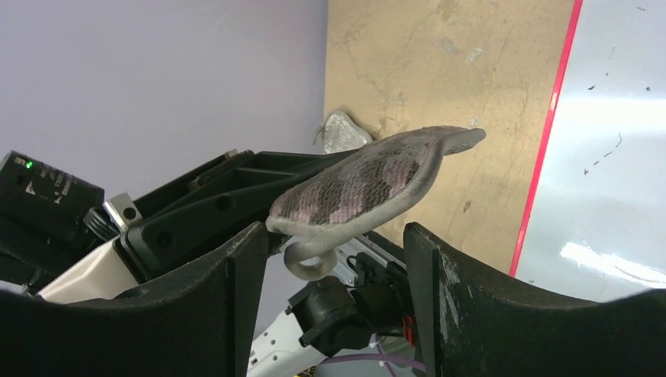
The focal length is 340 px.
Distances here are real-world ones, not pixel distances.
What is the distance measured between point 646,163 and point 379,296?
315 millimetres

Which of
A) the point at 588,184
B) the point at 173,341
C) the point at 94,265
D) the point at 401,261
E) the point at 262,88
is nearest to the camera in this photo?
the point at 173,341

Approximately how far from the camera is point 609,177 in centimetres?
25.1

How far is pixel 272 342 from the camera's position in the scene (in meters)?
0.40

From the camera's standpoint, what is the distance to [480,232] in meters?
0.36

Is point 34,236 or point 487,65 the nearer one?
point 34,236

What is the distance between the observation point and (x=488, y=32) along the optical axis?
32.7cm

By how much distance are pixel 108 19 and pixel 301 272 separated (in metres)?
0.52

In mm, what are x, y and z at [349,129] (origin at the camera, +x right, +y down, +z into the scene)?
(16, -100, 536)

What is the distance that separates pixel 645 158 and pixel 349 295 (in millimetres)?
316

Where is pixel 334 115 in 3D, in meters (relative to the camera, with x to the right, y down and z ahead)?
(-0.009, -0.130, 0.573)

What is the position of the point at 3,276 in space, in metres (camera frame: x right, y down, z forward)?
(-0.203, 0.050, 0.204)

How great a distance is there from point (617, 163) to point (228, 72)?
53.3 centimetres

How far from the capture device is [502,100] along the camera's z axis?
1.059 feet

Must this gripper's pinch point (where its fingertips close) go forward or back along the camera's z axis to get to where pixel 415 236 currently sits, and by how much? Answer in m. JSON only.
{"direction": "back", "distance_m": 0.019}

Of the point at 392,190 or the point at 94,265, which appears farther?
the point at 94,265

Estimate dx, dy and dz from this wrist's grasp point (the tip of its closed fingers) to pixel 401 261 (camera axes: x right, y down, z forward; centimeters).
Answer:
(8.9, 6.9, 33.0)

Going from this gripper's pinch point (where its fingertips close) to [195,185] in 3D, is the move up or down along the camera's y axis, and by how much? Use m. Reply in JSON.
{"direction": "up", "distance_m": 0.031}

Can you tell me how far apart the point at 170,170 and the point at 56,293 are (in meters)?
0.45

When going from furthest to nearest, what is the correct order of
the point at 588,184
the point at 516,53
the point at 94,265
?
the point at 516,53
the point at 588,184
the point at 94,265

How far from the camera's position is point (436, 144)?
0.13m

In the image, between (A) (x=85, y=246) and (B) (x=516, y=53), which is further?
(B) (x=516, y=53)

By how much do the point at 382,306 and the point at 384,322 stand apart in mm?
19

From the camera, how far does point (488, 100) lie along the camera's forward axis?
0.34 m

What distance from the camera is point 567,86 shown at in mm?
270

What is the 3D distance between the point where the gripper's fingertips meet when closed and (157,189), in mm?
113

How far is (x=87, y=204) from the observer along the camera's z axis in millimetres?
214
